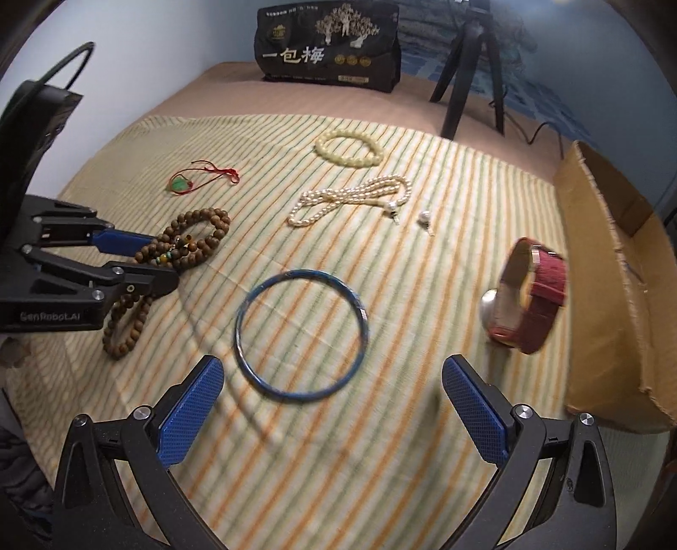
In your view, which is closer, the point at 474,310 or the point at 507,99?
the point at 474,310

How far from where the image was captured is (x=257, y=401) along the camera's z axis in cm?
11.2

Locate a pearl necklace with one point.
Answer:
(351,199)

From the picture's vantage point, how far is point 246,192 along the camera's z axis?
183 mm

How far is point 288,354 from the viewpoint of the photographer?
123 mm

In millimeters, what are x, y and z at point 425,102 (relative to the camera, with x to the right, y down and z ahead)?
(130, -252, 287)

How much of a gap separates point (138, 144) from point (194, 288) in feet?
0.97

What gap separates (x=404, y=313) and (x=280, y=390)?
74mm

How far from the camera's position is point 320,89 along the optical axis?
11.93 inches

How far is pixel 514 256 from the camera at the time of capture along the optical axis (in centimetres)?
12.1

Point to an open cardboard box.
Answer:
[614, 271]

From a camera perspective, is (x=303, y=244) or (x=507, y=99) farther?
(x=507, y=99)

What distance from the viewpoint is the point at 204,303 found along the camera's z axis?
0.451ft

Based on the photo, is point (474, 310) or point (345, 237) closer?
point (474, 310)

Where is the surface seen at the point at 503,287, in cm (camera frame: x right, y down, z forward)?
(9.9, 0.4, 12.8)

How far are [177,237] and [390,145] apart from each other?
0.636 feet

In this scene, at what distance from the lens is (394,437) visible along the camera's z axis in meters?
0.10

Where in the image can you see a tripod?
(470, 64)

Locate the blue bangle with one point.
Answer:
(301, 334)

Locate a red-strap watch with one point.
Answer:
[529, 301]

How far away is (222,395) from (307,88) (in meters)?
0.39

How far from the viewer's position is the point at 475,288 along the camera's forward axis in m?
0.14

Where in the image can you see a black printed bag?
(328, 47)
